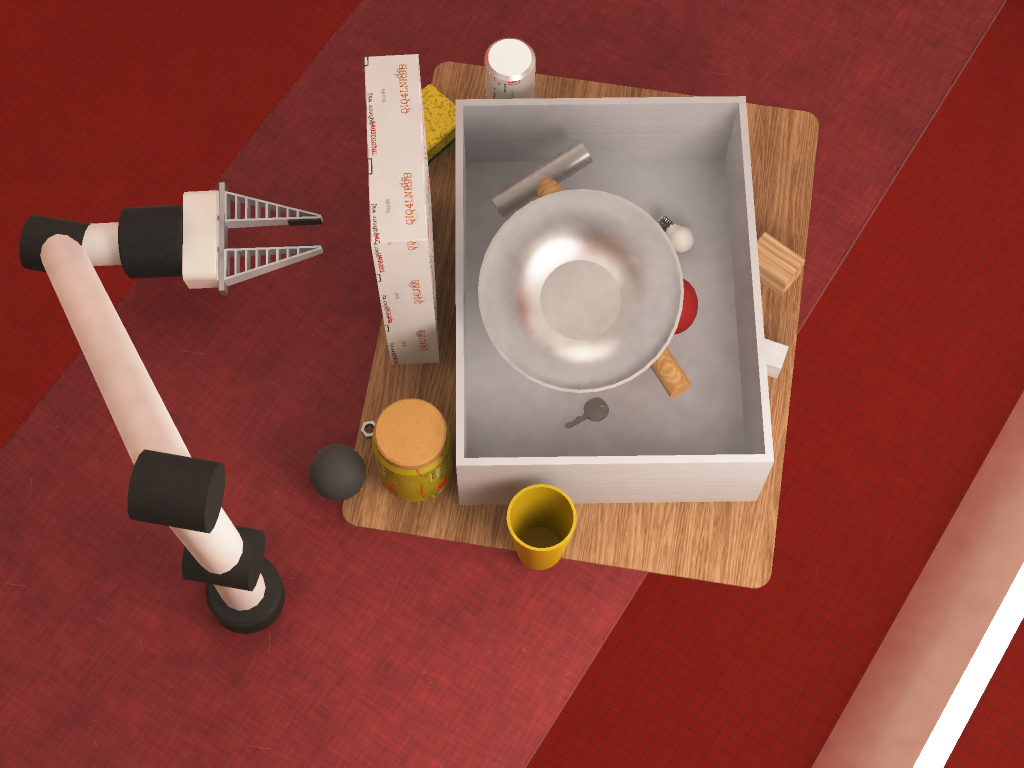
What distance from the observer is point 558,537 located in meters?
1.664

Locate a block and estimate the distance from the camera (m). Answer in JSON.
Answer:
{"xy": [777, 264], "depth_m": 1.748}

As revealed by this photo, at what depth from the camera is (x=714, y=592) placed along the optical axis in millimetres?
2427

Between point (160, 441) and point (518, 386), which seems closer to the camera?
point (160, 441)

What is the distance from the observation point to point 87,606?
164.6 cm

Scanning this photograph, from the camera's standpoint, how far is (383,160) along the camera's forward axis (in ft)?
4.959

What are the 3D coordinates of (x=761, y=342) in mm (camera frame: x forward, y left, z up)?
(1621, -242, 40)

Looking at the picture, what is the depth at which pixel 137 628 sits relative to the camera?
5.374 ft

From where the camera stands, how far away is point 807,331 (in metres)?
2.584

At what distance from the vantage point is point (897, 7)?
1912 millimetres

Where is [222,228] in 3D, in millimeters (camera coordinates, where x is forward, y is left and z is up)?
(1707, 296, 159)

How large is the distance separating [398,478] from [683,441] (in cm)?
30.1

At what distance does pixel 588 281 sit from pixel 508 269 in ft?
0.270

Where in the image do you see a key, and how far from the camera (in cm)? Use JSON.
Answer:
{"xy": [591, 412], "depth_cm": 171.5}

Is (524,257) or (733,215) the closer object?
(524,257)

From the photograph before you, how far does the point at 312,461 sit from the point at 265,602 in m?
0.147

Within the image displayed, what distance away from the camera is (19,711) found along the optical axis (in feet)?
5.273

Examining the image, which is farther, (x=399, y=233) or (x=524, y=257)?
(x=524, y=257)

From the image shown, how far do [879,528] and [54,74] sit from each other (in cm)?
151.4
